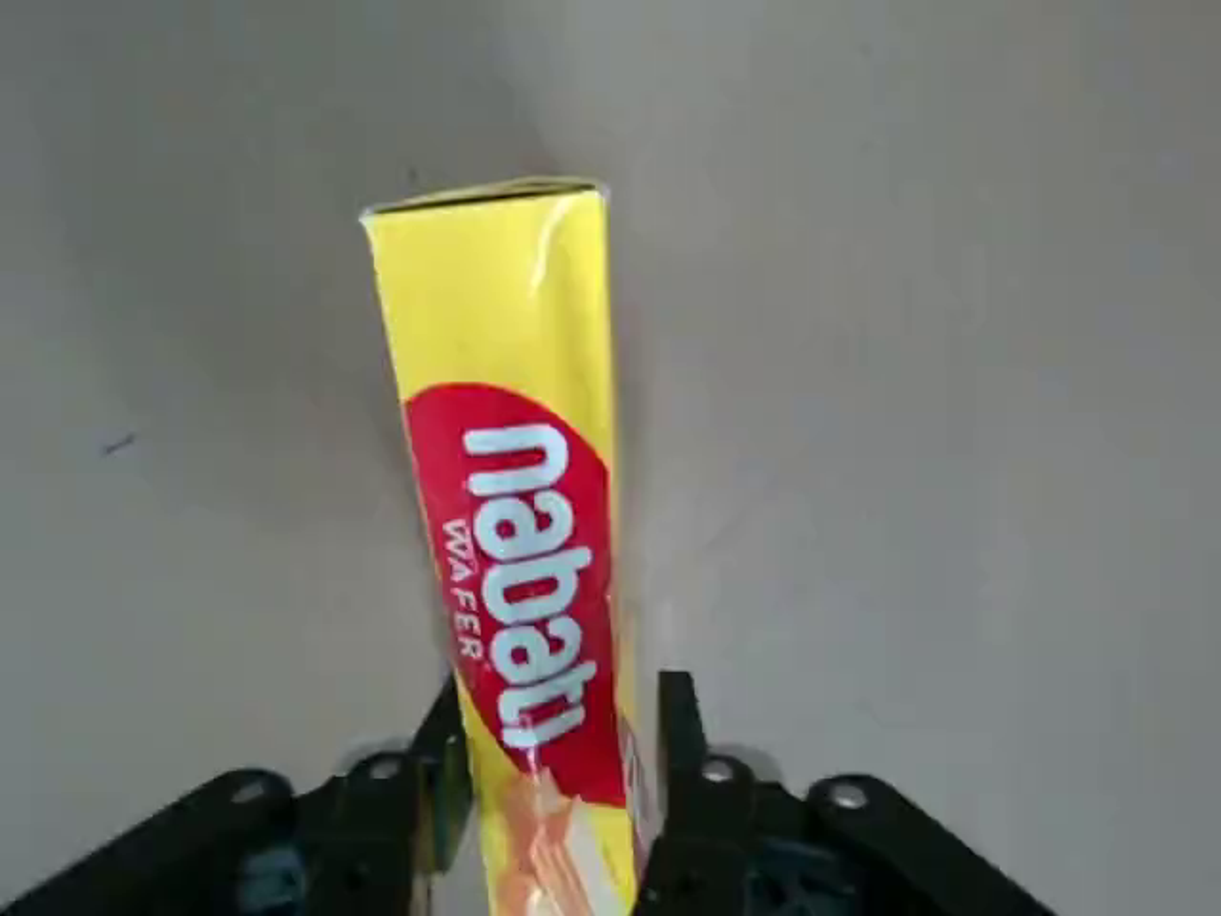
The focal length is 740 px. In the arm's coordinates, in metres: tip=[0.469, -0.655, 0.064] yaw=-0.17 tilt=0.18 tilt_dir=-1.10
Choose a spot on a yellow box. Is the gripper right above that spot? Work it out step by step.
Yellow box: at (489, 271)
Going straight down, the gripper lands at: (574, 708)
Error right in the image ≈ -0.011 m
Error up in the image ≈ 0.089 m
Image right, in the arm's axes = (cos(yaw), sin(yaw)) = (cos(-0.17), sin(-0.17)) = (0.986, -0.169)
Image up, in the arm's axes = (-sin(yaw), cos(yaw)) = (0.169, 0.986)
Move = error right × image right + error up × image up = -0.011 × (0.986, -0.169) + 0.089 × (0.169, 0.986) = (0.004, 0.090) m
Goal = tip + move = (0.469, -0.655) + (0.004, 0.090) = (0.473, -0.565) m
Length of the move = √(0.004² + 0.090²) = 0.090 m
Lined up (within 0.02 m)? 0.090 ≥ 0.02, so no
